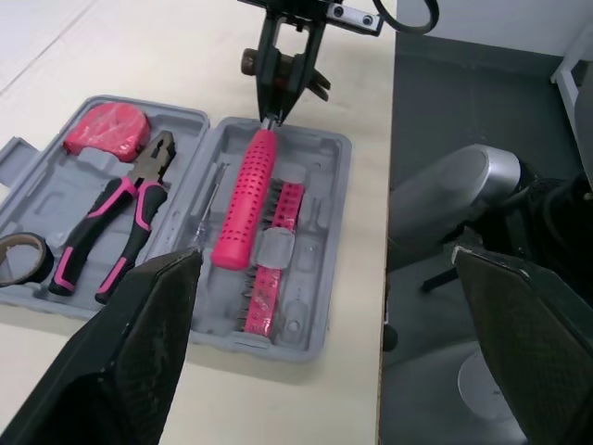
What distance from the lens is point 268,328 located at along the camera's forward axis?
8.94 inches

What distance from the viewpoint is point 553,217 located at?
281 millimetres

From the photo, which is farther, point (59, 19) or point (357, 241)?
point (59, 19)

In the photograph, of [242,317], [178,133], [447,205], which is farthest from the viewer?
[447,205]

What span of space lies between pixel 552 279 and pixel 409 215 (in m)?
0.410

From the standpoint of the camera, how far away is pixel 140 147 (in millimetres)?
313

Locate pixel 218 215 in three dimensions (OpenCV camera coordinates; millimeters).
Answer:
(-60, -5, 274)

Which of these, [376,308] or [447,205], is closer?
[376,308]

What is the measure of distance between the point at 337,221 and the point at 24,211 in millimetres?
236

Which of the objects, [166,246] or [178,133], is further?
[178,133]

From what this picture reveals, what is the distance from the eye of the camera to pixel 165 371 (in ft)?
0.241

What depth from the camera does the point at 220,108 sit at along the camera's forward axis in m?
0.361

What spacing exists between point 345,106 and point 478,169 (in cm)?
15.1

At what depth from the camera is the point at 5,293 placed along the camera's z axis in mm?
227

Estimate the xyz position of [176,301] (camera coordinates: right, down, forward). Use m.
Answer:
(-0.027, 0.018, 0.081)

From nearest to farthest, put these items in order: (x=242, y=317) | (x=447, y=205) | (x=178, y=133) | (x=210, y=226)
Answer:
(x=242, y=317) < (x=210, y=226) < (x=178, y=133) < (x=447, y=205)

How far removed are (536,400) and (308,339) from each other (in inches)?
6.88

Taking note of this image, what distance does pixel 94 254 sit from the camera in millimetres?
257

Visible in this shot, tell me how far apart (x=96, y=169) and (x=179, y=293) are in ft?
0.851

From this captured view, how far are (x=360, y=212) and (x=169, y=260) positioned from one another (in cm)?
23.3

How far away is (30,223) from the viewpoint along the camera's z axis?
0.267 m

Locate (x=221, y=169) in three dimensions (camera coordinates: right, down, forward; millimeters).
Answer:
(-63, -44, 302)

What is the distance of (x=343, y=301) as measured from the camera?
25.8 centimetres
